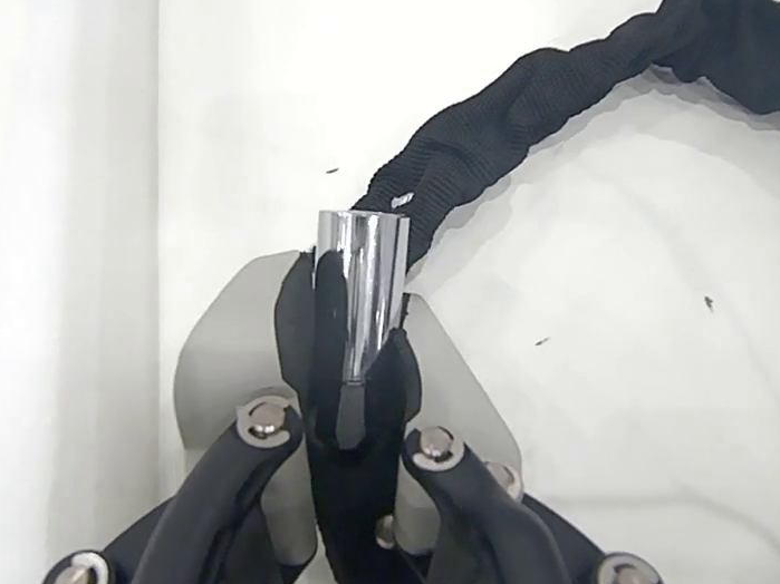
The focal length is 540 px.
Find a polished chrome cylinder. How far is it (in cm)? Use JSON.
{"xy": [368, 241], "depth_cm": 11.0}
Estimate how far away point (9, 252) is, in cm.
11.4
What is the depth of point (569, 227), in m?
0.149
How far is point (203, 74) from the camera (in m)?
0.172
